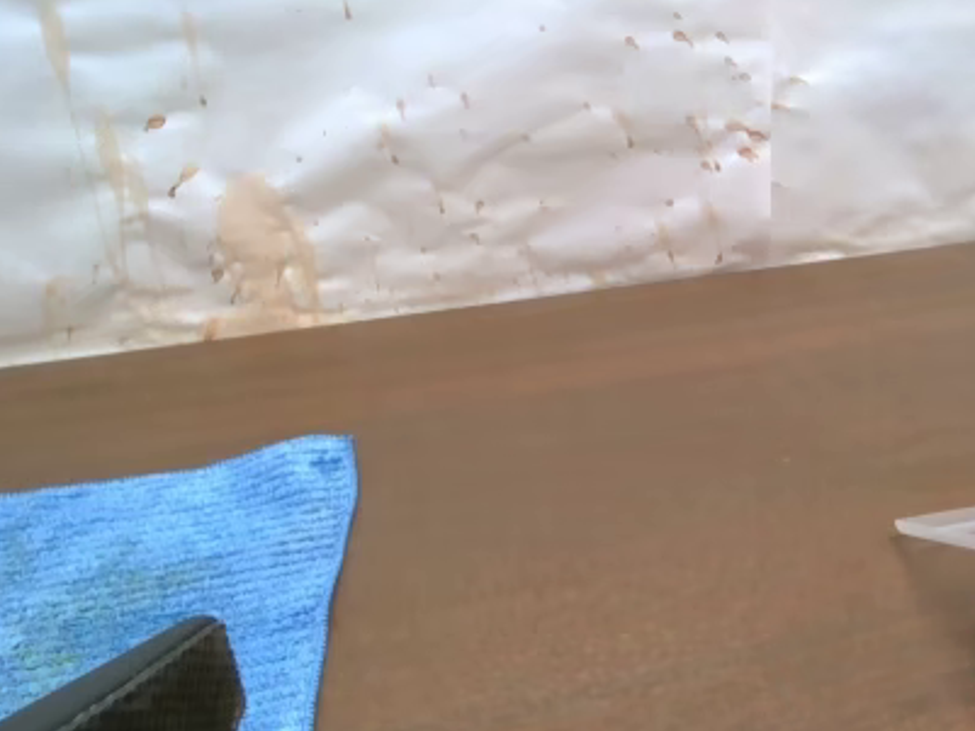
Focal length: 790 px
| the blue cloth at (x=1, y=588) offset from the jaw tips along pointing direction | 7.4 inches |
| lateral correction for the blue cloth | 11.3 inches left |
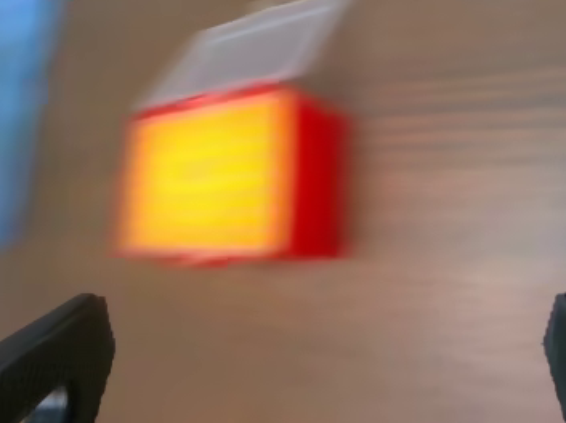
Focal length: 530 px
| the lid offset from the jaw tips along pointing direction | 10.6 inches |
| lateral correction for the lid | 2.0 inches left |
